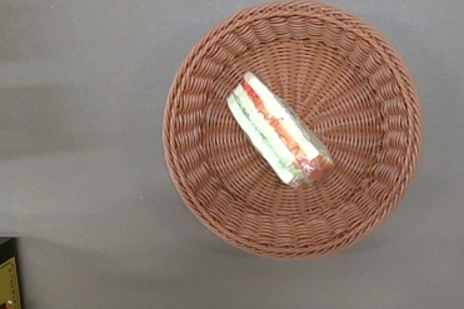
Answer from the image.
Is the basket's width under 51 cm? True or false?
true
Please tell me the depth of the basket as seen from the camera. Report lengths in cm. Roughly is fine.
57
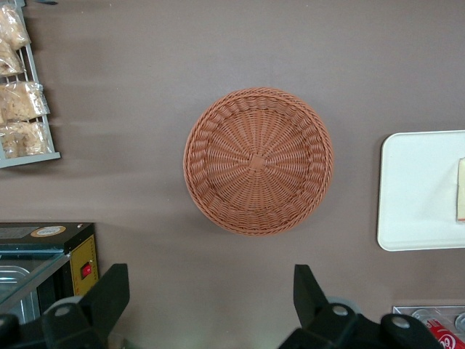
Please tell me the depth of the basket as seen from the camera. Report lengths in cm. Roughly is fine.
59
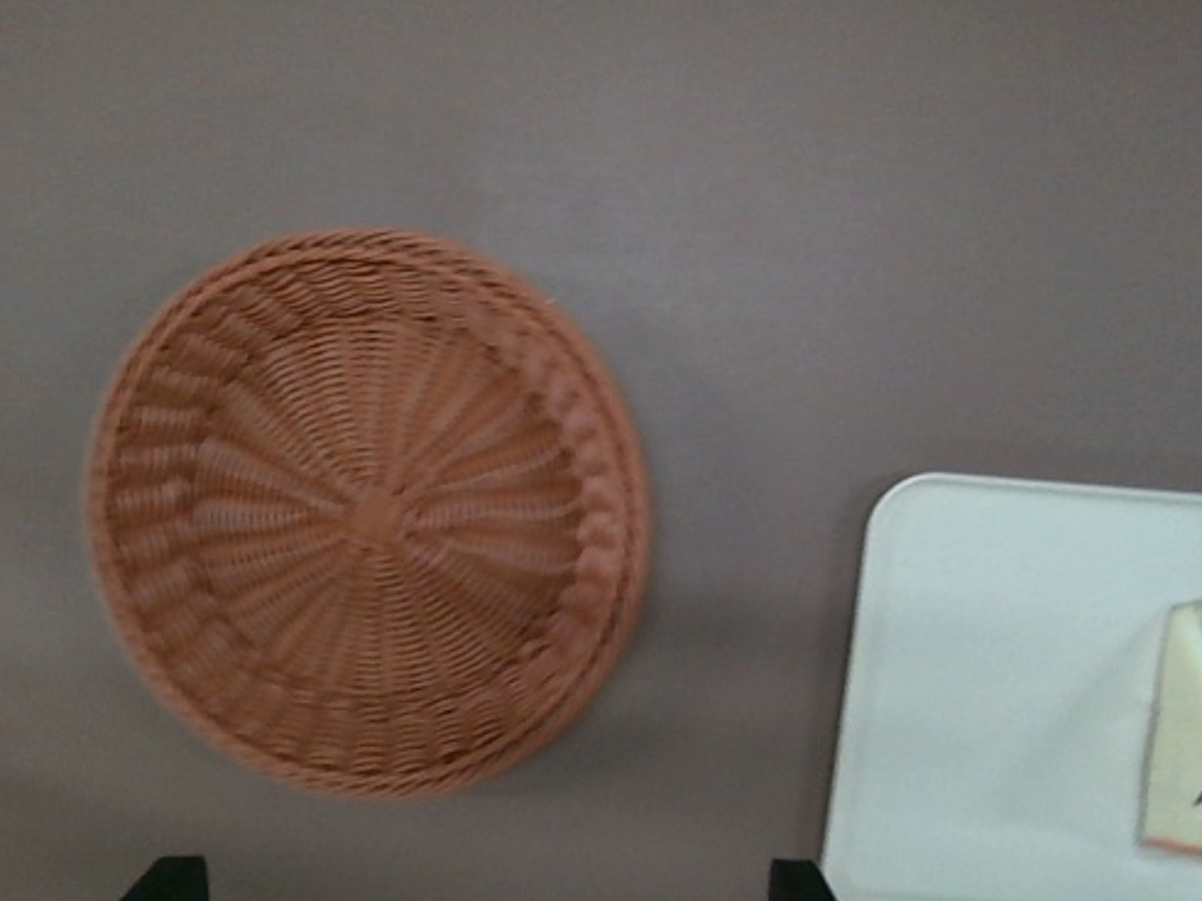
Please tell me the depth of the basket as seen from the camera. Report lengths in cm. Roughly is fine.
52
